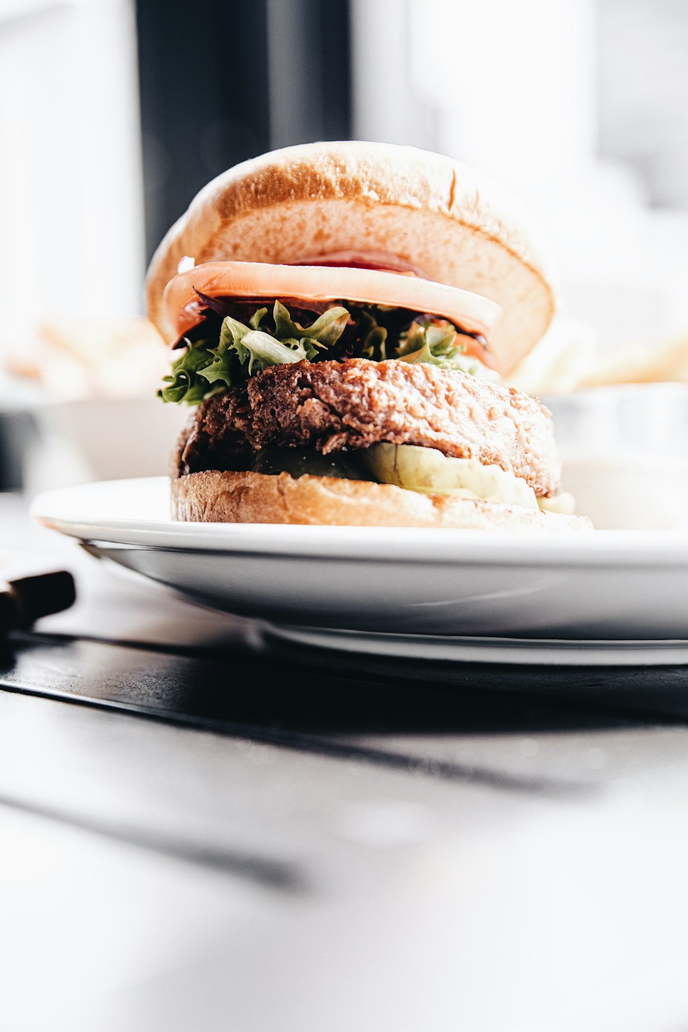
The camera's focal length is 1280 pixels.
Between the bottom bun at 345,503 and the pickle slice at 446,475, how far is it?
27 millimeters
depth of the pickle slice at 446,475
318 millimeters
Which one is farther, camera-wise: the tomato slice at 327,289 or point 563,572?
the tomato slice at 327,289
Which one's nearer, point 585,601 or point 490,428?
point 585,601
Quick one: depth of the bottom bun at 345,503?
313 millimeters
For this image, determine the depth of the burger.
349 millimeters
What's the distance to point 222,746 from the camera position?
230 millimeters
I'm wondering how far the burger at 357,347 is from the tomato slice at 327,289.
25 millimeters
